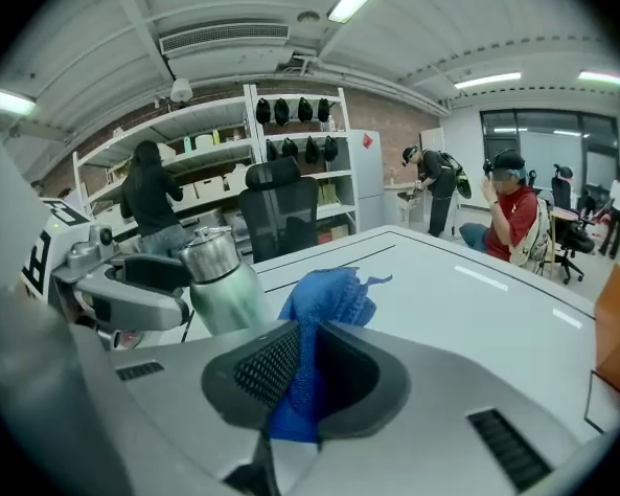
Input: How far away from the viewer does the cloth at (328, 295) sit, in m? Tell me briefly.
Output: 0.11 metres from the camera.
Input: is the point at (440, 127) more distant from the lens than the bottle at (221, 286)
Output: Yes
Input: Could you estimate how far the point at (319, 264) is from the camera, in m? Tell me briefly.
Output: Its depth is about 0.33 metres.
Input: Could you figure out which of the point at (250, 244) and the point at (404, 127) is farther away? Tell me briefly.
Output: I think the point at (404, 127).
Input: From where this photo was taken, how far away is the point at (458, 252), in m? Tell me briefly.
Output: Somewhere near 0.25 metres.
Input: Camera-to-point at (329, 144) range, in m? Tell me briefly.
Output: The depth is 1.42 metres.
